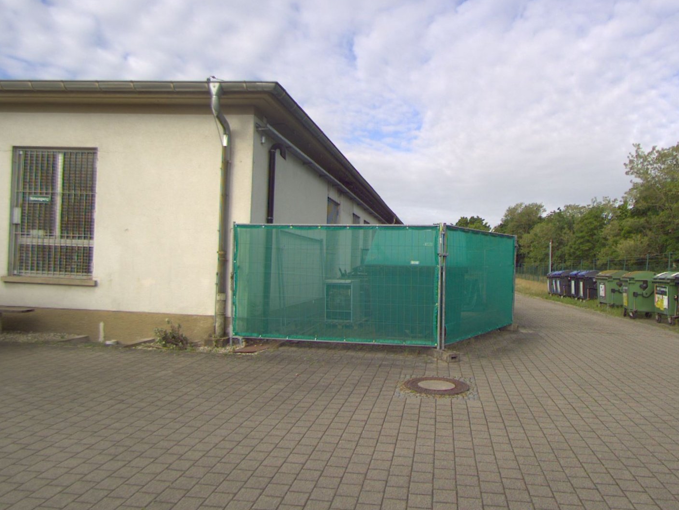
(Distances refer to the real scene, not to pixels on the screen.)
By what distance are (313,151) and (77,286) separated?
5605 mm

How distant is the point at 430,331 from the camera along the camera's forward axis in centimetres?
725

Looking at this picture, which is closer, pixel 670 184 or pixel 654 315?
pixel 654 315

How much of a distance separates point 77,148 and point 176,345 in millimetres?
3990

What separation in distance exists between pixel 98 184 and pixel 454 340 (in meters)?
6.76

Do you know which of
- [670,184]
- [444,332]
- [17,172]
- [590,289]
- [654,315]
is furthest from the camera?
[670,184]

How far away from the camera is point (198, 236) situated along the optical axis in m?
8.40

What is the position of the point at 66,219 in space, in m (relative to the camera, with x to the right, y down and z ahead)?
(-4.77, -0.60, 9.00)

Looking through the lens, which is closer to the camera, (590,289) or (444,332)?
(444,332)

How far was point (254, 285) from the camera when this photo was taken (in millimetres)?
8537

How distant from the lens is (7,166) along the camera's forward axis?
920 cm

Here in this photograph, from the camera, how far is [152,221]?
28.2 feet

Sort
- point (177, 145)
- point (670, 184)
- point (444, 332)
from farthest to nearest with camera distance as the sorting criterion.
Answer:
point (670, 184), point (177, 145), point (444, 332)

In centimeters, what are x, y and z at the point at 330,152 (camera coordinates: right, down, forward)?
(-19, -248, 1217)

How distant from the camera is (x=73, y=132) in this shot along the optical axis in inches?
350

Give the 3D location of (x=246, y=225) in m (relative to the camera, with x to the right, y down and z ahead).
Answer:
(-1.51, -0.47, 8.11)

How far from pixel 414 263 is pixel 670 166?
172 ft

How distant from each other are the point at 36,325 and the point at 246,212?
4275mm

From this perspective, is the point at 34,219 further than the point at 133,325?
Yes

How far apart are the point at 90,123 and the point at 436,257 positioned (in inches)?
253

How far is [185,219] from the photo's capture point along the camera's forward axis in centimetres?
848

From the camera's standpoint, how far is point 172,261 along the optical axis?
8.53m

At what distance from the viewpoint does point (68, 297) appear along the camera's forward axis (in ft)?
29.3
